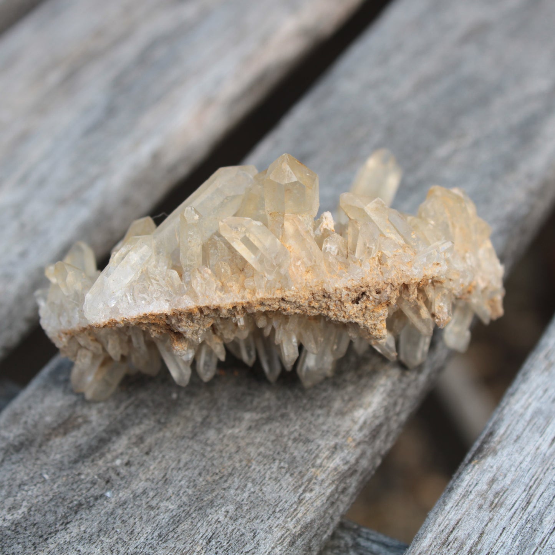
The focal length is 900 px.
<question>What gripper opening do I need for the small crystal point near [289, 191]?</question>
<answer>1.2 cm</answer>
<question>Work out how far the mineral specimen is from the camera's viewpoint.
(1) 8.1 cm
(2) 12.2 cm
(3) 18.5 cm
(4) 5.3 cm</question>
<answer>3</answer>
<question>Work out how long the mineral specimen is.
(1) 14.4 cm
(2) 9.7 cm</question>
<answer>2</answer>
